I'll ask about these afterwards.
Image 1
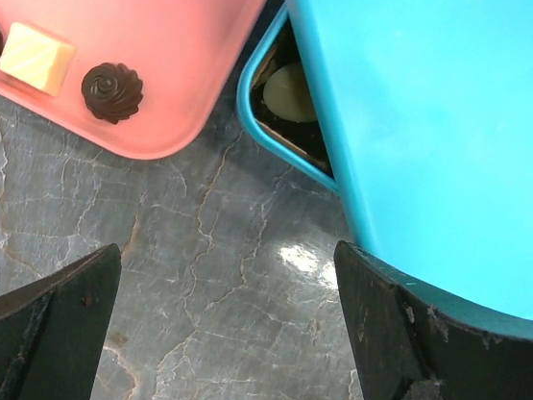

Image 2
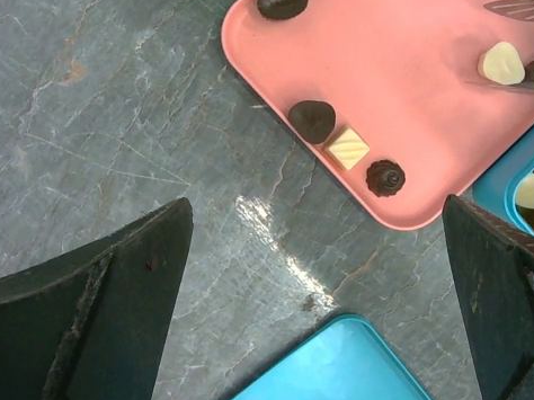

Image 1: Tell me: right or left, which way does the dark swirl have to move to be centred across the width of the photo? Right
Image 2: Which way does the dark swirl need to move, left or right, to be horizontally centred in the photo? Left
